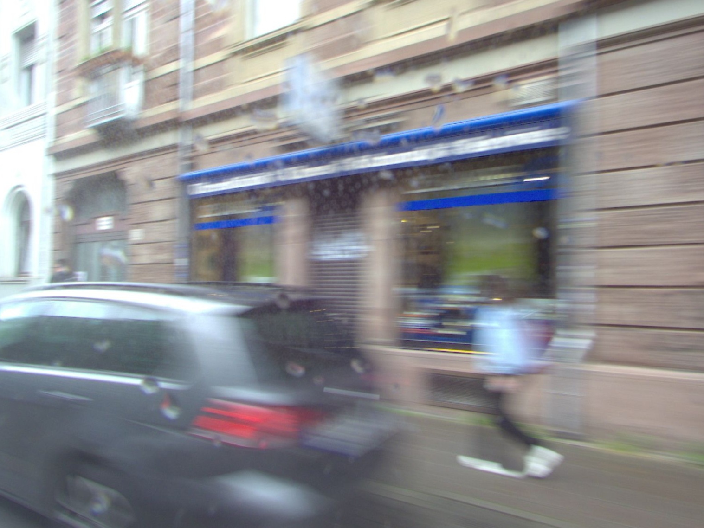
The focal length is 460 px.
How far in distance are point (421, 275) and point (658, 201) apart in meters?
4.87

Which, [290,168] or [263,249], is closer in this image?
[290,168]

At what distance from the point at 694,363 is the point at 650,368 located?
1.04ft

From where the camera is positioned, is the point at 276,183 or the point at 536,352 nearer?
the point at 536,352

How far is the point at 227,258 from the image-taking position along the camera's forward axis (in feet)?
27.1

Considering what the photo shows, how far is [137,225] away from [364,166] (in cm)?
461

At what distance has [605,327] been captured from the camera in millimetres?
4356

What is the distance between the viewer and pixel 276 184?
6.39 meters

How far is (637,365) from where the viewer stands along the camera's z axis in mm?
4222

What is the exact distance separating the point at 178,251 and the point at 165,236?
0.39m

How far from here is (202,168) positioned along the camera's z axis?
7468 mm

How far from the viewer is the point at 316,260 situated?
6.49m

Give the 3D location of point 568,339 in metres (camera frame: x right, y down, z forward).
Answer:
(2.13, 0.72, 4.59)

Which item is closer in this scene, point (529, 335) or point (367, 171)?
point (529, 335)

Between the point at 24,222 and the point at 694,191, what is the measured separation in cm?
1311

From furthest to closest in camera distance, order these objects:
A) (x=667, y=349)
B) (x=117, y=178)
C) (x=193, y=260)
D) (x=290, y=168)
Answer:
(x=117, y=178) > (x=193, y=260) > (x=290, y=168) > (x=667, y=349)

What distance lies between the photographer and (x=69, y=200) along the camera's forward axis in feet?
30.7

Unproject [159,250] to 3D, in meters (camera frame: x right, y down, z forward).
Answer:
(-3.28, -0.22, 7.62)

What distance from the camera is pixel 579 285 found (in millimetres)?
4469

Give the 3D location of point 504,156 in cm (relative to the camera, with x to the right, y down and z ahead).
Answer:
(167, -113, 513)

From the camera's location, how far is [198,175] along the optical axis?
23.6 ft

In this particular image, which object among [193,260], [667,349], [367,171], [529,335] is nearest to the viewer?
[529,335]

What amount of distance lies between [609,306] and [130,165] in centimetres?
778
